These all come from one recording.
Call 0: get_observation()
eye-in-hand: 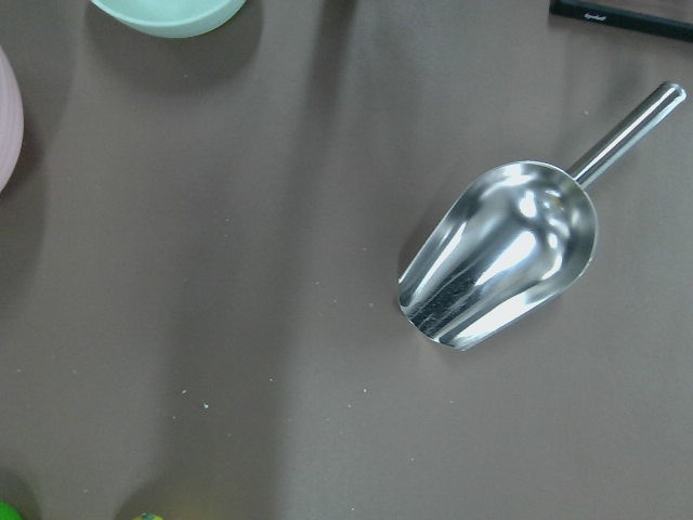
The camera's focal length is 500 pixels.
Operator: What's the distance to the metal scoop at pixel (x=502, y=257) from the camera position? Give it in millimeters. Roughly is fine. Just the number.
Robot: 347
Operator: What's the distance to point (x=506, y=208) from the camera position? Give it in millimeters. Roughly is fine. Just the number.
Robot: 345
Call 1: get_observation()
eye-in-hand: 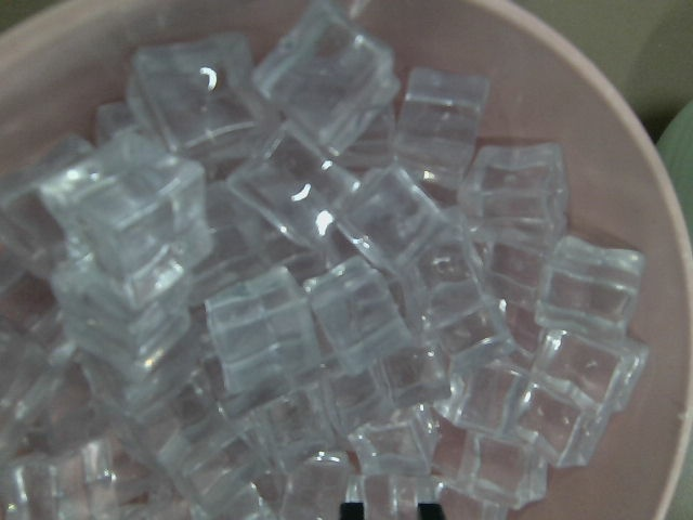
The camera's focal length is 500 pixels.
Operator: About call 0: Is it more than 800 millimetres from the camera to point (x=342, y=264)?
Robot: No.
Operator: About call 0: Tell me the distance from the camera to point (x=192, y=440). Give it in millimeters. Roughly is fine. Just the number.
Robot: 367
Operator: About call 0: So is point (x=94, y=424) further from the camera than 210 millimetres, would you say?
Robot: Yes.
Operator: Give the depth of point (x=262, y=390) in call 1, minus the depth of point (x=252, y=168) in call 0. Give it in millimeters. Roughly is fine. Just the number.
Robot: -230
